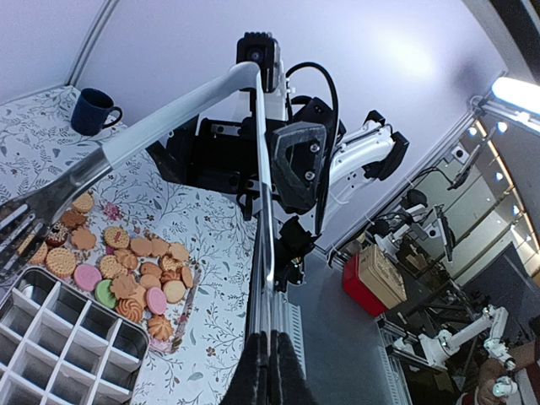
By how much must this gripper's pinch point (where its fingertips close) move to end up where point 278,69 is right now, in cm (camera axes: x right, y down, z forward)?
(0.9, -16.3, 13.8)

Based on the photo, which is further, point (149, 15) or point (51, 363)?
point (149, 15)

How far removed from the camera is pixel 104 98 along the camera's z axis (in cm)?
59.8

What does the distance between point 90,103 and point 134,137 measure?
0.57 m

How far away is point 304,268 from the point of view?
79.9 centimetres

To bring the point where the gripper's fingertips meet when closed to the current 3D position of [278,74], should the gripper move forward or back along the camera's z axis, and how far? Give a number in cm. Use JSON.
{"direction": "forward", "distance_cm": 13.9}

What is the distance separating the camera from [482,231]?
3.94 m

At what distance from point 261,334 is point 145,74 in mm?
808

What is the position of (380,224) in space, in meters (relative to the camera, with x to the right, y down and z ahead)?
(0.602, 0.140, 1.456)

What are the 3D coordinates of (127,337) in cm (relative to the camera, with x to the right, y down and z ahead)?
(-19.2, 19.1, 33.3)

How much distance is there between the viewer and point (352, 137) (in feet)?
1.46

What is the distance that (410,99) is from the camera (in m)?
0.73

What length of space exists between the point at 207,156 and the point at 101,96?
534 millimetres

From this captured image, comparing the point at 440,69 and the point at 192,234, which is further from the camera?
the point at 440,69

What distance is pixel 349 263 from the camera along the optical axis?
3.215 ft

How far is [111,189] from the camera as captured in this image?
53.0 centimetres

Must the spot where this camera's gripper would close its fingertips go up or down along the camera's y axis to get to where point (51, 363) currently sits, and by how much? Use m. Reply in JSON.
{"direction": "down", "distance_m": 0.132}

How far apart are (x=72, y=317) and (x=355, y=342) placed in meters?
0.68

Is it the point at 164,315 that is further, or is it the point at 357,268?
the point at 357,268

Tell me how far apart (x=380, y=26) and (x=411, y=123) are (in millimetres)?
295

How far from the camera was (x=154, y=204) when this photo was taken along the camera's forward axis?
1.940 ft

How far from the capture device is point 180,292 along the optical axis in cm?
44.9

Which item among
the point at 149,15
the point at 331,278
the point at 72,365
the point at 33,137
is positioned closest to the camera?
the point at 72,365

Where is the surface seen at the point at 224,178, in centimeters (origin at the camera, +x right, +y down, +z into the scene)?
(-3.5, -1.7, 23.8)

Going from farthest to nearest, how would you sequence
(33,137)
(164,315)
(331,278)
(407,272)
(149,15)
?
(407,272), (331,278), (149,15), (33,137), (164,315)

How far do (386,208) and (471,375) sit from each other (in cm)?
262.6

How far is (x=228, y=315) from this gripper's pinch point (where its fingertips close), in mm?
448
